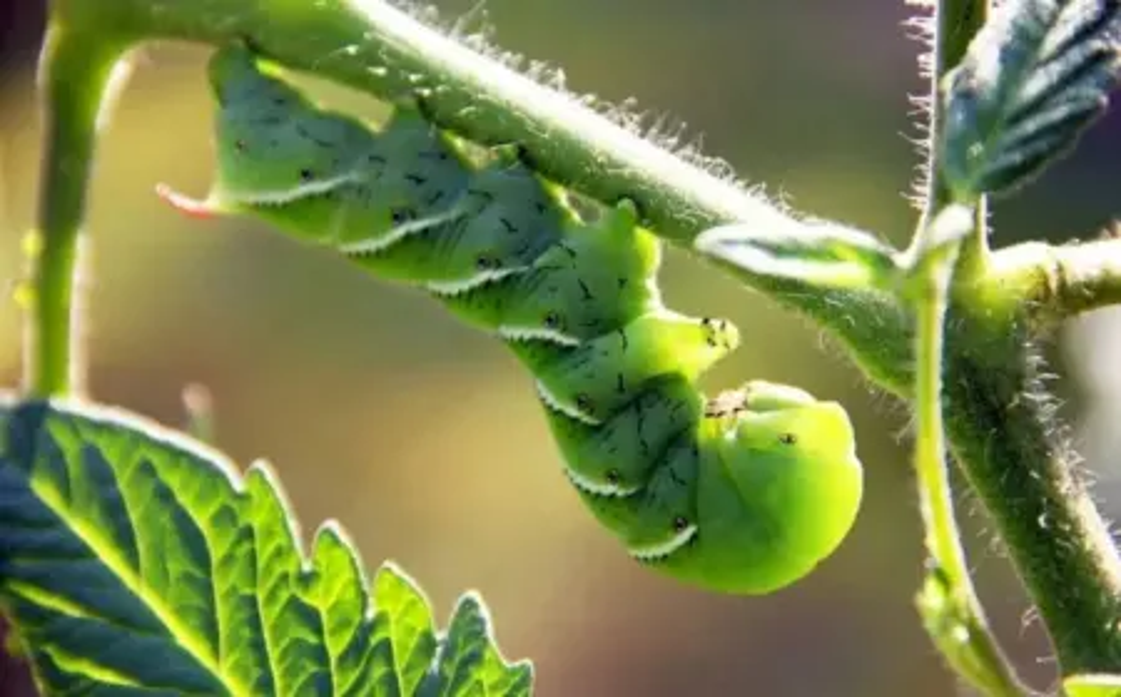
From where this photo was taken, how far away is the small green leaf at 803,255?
0.195 meters.
